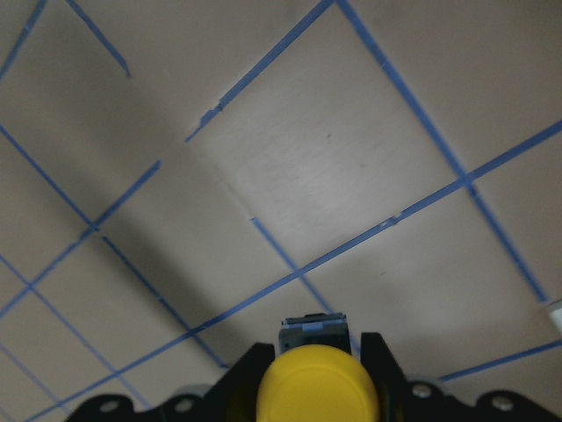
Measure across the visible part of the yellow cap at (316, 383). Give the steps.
Actual size ≈ 3.6 cm
Edges: (261, 383), (372, 383)
Size in the image = 372 − 261 = 111 px
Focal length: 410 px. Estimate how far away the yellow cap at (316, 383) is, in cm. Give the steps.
Depth = focal length × actual size ÷ size in the image = 410 × 3.6 ÷ 111 = 13.3 cm
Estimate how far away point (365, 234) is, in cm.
51.7
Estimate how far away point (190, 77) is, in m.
0.486
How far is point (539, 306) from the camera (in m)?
0.498
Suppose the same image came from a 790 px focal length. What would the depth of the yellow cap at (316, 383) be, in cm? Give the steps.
Depth = focal length × actual size ÷ size in the image = 790 × 3.6 ÷ 111 = 25.6 cm
